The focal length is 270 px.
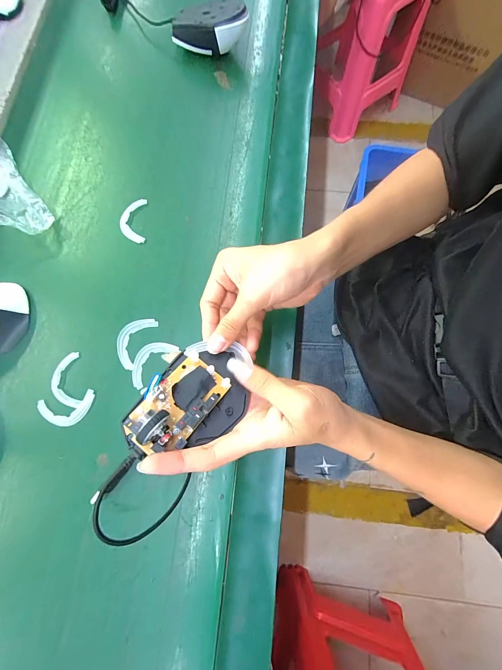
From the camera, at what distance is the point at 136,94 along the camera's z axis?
0.428 m

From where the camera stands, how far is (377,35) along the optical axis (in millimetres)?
929

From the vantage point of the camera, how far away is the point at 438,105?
1.277 m

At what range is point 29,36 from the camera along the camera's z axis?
0.431 meters

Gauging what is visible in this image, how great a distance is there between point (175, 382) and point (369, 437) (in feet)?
0.569

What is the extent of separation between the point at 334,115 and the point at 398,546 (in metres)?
1.650

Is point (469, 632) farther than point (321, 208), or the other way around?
point (321, 208)

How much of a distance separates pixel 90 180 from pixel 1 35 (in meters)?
0.323

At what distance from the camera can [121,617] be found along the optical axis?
260 mm

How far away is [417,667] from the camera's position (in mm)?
658

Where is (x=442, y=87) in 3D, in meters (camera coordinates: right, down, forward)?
(0.869, -1.121, 1.233)

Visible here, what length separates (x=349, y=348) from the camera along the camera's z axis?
338 mm

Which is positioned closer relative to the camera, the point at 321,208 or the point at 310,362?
the point at 310,362

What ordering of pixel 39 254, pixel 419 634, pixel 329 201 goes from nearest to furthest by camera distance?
pixel 39 254 → pixel 419 634 → pixel 329 201

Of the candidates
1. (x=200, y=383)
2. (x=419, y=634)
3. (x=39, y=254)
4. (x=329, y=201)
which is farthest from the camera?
(x=329, y=201)

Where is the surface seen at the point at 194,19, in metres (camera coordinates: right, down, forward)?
(-0.078, -0.437, 0.377)

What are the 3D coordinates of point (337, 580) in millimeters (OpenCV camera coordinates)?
(276, 784, 868)

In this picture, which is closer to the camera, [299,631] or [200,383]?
[200,383]

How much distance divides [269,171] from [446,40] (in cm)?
135.9

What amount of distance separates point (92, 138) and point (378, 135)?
139.1cm

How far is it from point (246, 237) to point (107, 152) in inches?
9.19

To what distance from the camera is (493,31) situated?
1007mm

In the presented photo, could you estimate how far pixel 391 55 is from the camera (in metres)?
1.025
